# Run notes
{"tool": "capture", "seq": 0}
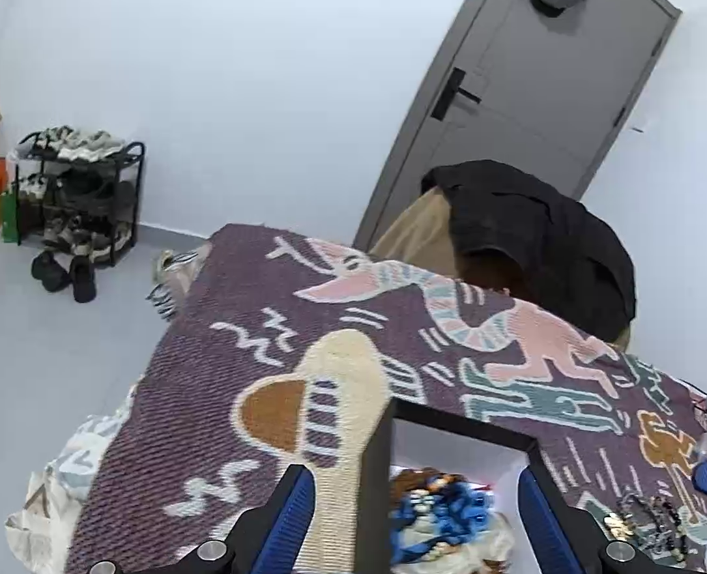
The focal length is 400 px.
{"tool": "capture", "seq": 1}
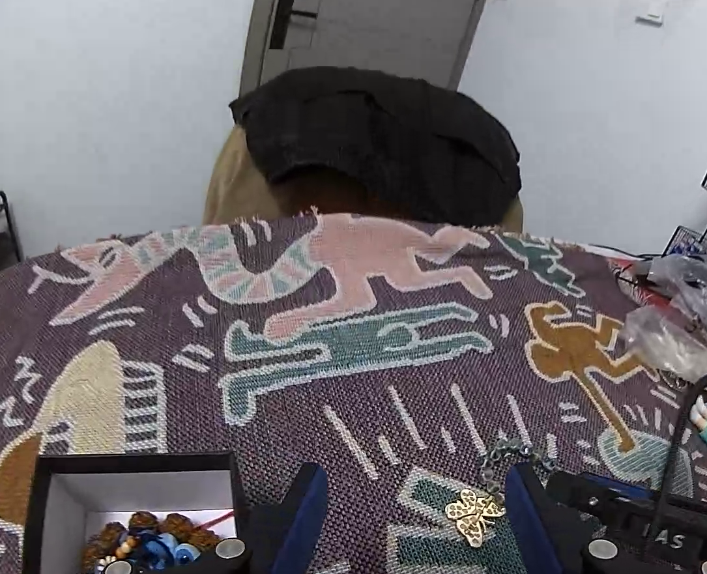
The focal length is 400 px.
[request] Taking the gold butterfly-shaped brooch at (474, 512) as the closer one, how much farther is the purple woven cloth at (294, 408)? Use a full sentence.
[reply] The distance from the camera to the purple woven cloth at (294, 408) exceeds that to the gold butterfly-shaped brooch at (474, 512) by 5.1 centimeters.
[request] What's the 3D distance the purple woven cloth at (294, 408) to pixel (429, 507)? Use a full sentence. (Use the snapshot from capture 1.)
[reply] The distance from the purple woven cloth at (294, 408) to pixel (429, 507) is 10.5 centimeters.
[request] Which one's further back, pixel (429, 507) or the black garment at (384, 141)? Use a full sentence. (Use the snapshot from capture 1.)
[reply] Of pixel (429, 507) and the black garment at (384, 141), the more remote from the camera is the black garment at (384, 141).
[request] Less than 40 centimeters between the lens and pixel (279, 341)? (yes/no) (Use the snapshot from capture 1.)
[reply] yes
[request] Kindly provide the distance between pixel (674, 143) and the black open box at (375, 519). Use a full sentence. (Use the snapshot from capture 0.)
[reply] The estimated distance from the black open box at (375, 519) to pixel (674, 143) is 167.8 centimeters.
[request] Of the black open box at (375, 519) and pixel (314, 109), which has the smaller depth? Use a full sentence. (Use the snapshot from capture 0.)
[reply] In the depth comparison of the black open box at (375, 519) and pixel (314, 109), the closer one is the black open box at (375, 519).
